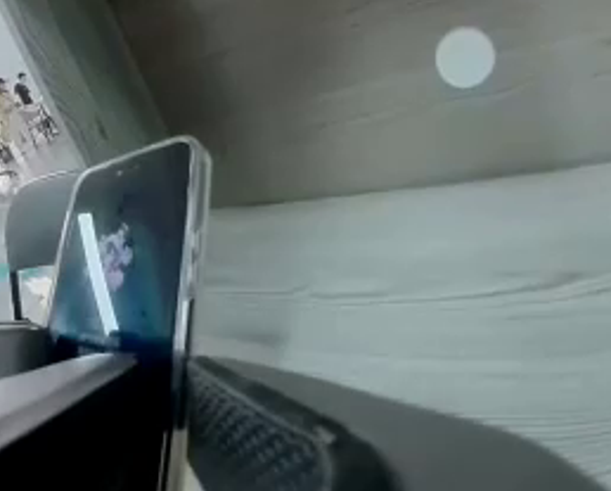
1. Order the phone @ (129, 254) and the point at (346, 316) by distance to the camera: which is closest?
the phone @ (129, 254)
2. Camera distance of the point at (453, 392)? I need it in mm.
around 203 mm
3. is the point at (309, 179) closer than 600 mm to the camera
yes
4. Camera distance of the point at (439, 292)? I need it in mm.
around 260 mm
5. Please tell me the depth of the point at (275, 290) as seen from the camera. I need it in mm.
around 297 mm
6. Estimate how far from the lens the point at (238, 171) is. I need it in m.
around 0.393 m
